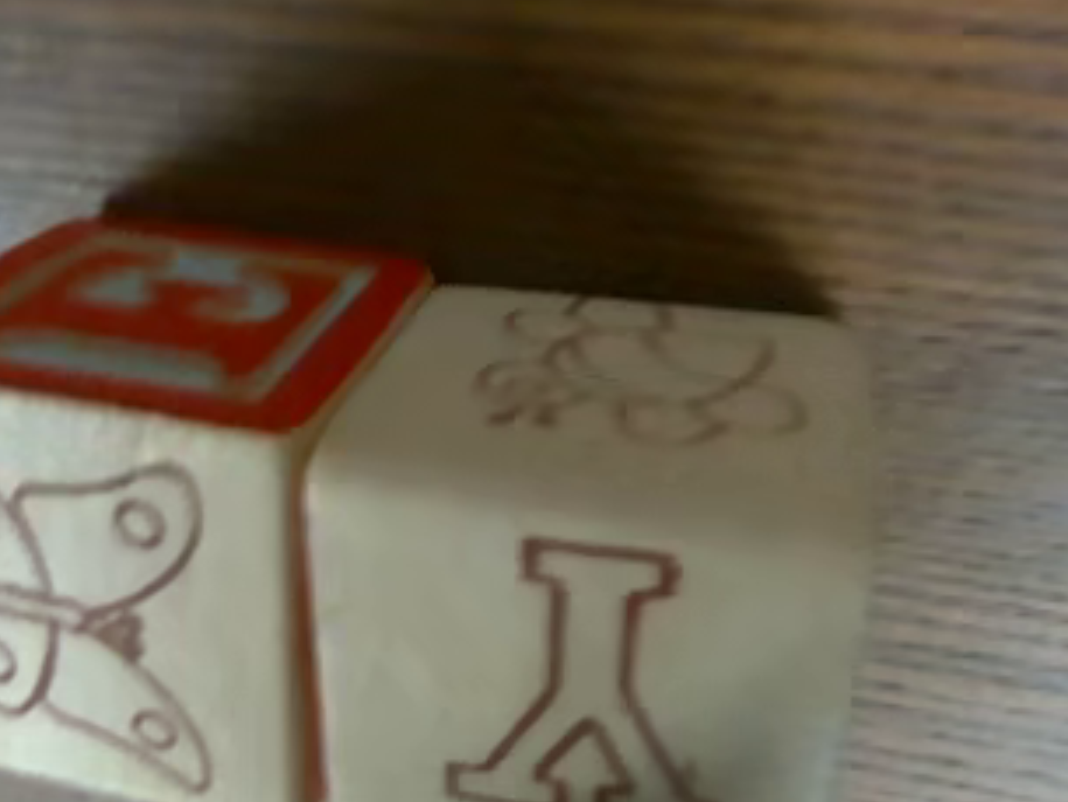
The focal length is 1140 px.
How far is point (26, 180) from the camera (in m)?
0.09
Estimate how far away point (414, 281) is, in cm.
8.1
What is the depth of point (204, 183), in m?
0.09
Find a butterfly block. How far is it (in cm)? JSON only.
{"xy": [82, 404], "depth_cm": 6.3}
